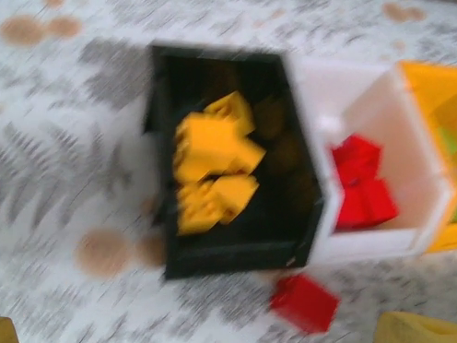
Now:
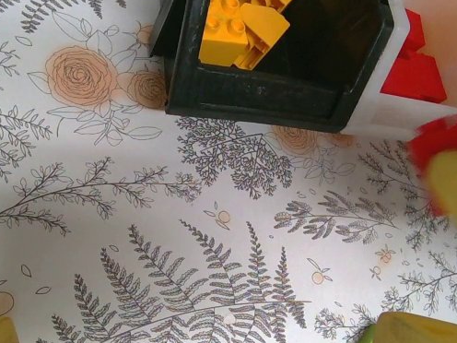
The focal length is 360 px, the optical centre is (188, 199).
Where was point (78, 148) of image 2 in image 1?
[104, 310]
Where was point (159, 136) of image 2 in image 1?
[161, 290]
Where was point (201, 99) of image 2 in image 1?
[186, 270]
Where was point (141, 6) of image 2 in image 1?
[143, 184]
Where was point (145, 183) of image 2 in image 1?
[153, 329]
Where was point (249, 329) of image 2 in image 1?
out of view
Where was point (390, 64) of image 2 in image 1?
[331, 220]
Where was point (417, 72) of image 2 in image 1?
[371, 198]
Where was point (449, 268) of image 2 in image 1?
out of view
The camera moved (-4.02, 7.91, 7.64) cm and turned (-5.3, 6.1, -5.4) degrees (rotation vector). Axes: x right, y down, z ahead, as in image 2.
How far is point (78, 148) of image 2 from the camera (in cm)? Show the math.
In image 1: (104, 310)
Lens distortion: small
With the camera's turn undone = (104, 310) rotated by (5.3, -6.1, 5.4) degrees = (56, 267)
Disparity in y = 267 - 148 = 119 px
Pixels from centre = 267 - 199 = 68 px
Depth = (focal length * move down - pixels from centre * move ahead) / disparity = (360 * 7.91 - 68 * 7.64) / 119 = (2847.6 - 519.52) / 119 = 2328.08 / 119 = 19.6 cm
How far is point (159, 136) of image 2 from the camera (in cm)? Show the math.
In image 1: (161, 290)
Lens distortion: small
With the camera's turn undone = (161, 290) rotated by (5.3, -6.1, 5.4) degrees = (116, 252)
Disparity in y = 252 - 136 = 116 px
Pixels from centre = 252 - 199 = 53 px
Depth = (focal length * move down - pixels from centre * move ahead) / disparity = (360 * 7.91 - 53 * 7.64) / 116 = (2847.6 - 404.92) / 116 = 2442.68 / 116 = 21.1 cm
